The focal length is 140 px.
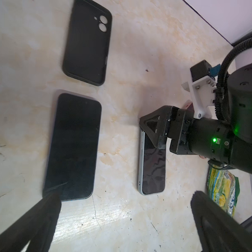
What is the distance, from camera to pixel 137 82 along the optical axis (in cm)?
31.2

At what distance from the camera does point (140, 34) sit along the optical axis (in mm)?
332

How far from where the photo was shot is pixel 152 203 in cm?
29.8

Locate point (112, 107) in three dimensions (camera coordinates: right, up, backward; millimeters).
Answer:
(-25, 33, -271)

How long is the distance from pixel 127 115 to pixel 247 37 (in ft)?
2.662

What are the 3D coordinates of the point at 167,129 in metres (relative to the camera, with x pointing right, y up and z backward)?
(0.067, -0.005, -0.223)

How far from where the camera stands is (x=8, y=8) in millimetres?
192

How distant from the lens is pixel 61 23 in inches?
9.10

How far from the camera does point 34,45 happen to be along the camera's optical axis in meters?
0.206

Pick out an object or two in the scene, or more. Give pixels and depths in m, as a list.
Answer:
- empty black case (87, 41): 0.250 m

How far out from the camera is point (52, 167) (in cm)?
19.8

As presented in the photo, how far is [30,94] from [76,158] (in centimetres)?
10.8

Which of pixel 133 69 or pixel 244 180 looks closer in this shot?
pixel 133 69

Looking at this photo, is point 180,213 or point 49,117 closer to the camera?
point 49,117

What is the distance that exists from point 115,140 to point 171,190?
0.183 m

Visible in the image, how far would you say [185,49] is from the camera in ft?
1.432

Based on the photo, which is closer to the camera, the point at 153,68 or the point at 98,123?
the point at 98,123

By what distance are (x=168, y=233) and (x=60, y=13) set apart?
0.453m
